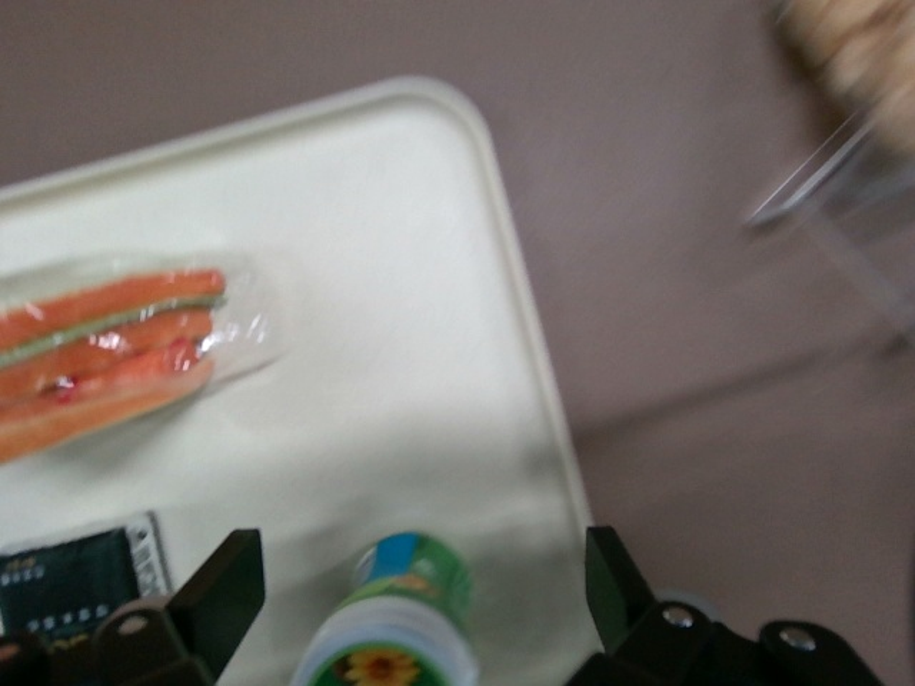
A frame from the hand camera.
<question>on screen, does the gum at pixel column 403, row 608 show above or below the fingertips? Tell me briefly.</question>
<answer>In the shot, the gum at pixel column 403, row 608 is below the fingertips.</answer>
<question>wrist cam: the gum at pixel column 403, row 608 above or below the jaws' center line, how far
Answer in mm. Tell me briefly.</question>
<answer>Roughly 27 mm down.</answer>
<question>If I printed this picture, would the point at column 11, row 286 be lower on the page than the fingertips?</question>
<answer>No.</answer>
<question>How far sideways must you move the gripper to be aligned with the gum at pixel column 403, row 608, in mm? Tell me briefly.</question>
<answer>Something like 8 mm to the left.</answer>
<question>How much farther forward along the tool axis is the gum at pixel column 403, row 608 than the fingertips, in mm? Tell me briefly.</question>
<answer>That'd be 7 mm.</answer>
